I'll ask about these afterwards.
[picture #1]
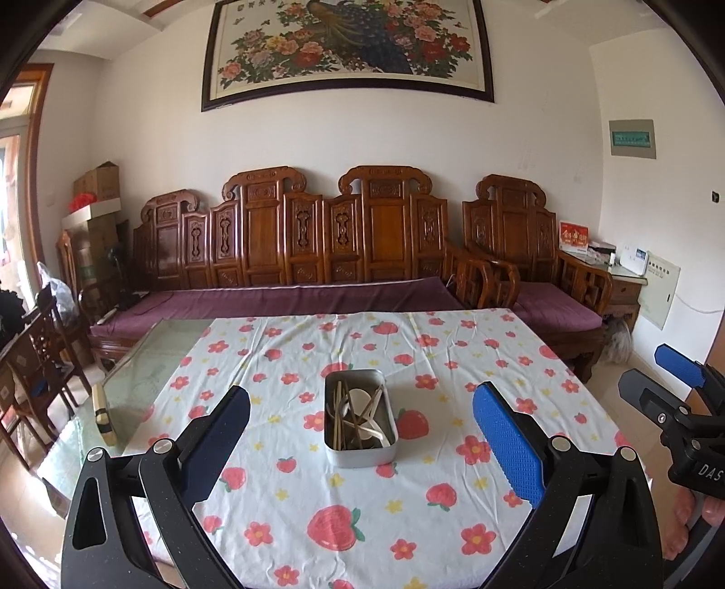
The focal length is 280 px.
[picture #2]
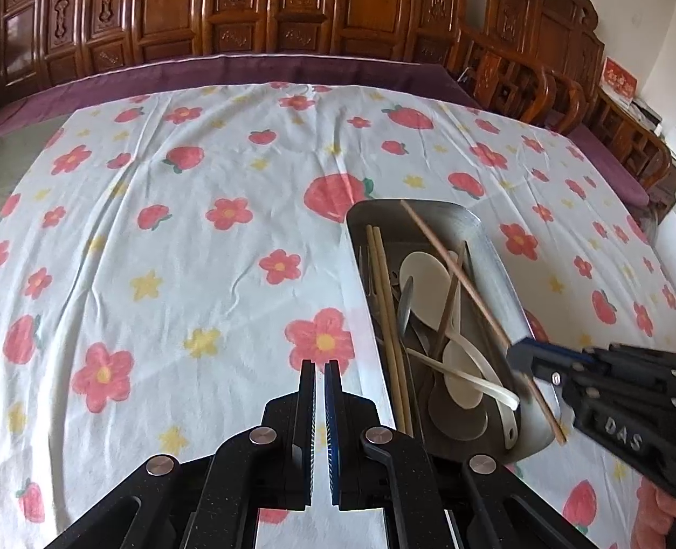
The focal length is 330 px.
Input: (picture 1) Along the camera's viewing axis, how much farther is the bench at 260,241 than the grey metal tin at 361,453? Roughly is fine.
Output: 1.1 m
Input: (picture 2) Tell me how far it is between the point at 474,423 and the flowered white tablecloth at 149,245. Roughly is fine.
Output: 0.3 m
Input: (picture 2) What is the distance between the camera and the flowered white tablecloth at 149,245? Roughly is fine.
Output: 0.3 m
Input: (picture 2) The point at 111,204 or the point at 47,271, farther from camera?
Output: the point at 111,204
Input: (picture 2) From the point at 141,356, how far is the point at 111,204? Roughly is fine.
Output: 0.2 m
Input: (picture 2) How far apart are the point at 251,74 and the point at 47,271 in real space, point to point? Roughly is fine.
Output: 0.8 m
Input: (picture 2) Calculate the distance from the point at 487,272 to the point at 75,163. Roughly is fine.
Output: 0.5 m
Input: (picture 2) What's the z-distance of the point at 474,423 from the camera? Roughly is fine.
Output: 0.2 m
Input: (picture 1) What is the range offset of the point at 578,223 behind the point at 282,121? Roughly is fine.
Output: 0.2 m
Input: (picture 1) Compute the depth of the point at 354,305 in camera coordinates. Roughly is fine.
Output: 1.3 m
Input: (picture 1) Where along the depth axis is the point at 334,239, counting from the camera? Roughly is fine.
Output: 1.5 m
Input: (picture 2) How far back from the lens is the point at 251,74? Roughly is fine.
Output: 0.8 m
